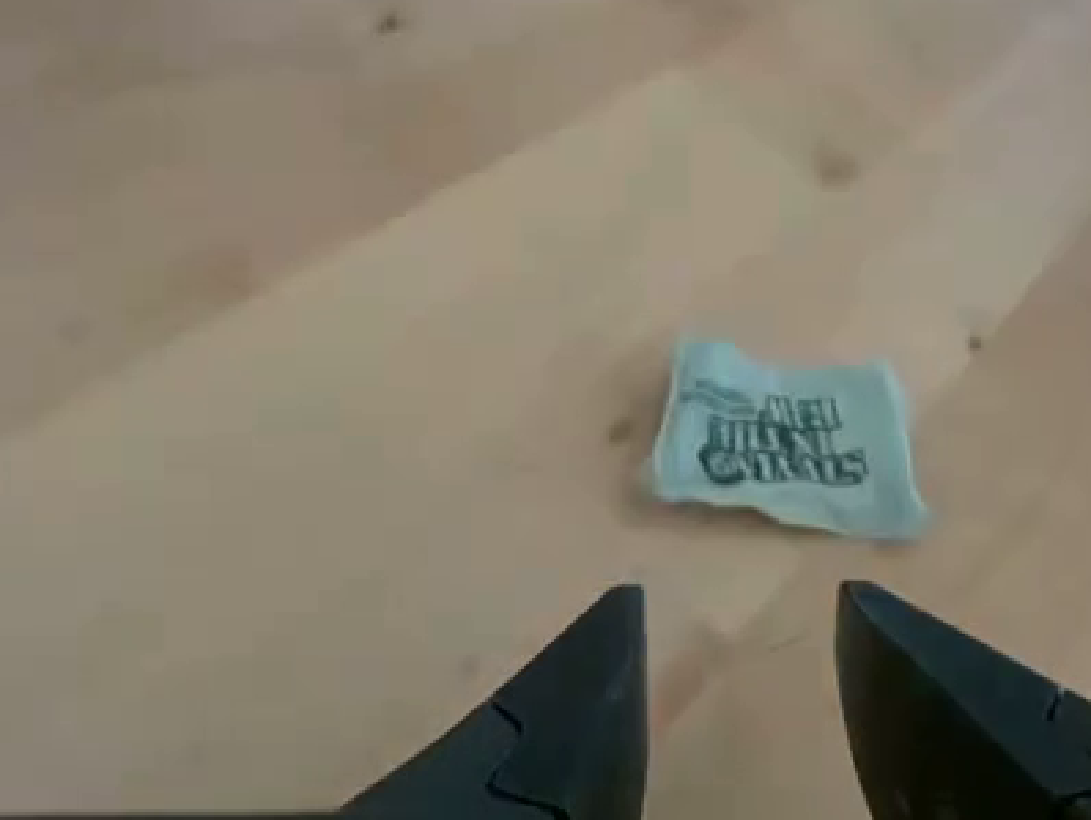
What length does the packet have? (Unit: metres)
around 0.048 m
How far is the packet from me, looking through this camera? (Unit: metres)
around 0.159 m
